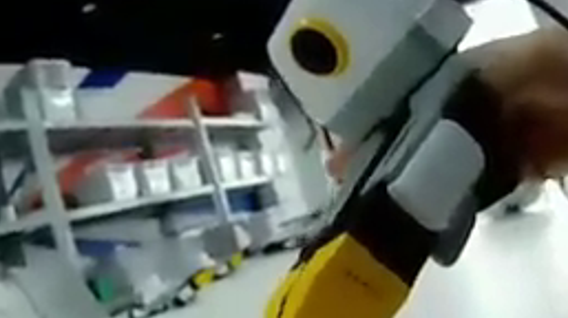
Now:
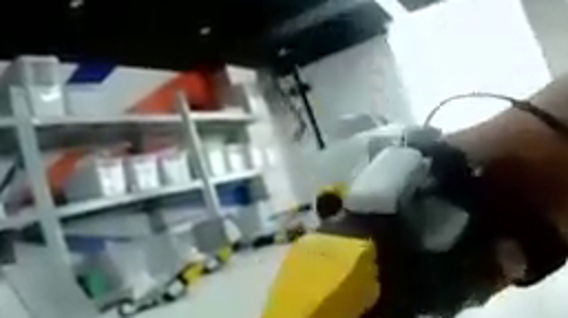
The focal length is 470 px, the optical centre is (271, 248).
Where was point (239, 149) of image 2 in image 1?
[250, 155]
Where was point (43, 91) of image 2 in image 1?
[55, 95]
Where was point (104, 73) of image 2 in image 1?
[116, 78]
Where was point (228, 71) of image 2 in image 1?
[240, 77]
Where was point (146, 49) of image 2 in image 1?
[157, 54]
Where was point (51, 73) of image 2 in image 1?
[63, 77]
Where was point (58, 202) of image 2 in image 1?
[69, 205]
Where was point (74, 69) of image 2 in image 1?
[85, 73]
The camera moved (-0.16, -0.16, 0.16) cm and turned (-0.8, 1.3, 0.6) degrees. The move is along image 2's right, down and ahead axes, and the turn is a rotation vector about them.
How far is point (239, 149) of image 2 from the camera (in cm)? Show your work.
Same point in image 1: (250, 155)
Lens distortion: small
Corrected for the turn = (250, 155) rotated by (0.8, -1.3, -0.6) degrees = (238, 148)
Parallax in x = 238 − 239 = -1 px, too small to triangulate
Depth by eye ≈ 422.4 cm
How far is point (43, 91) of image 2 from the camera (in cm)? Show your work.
Same point in image 1: (55, 95)
Lens distortion: too large to triangulate
Depth by eye ≈ 245.8 cm
